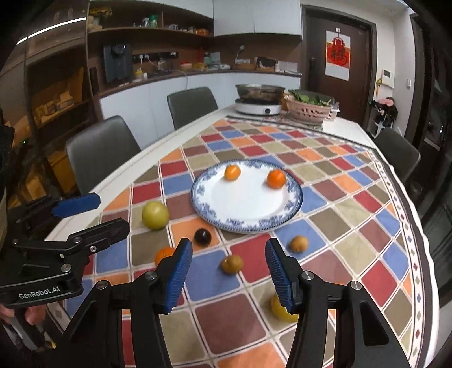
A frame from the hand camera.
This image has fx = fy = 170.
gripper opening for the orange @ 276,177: 0.039 m.
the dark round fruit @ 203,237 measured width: 0.026 m.
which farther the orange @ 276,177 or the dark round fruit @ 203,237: The orange.
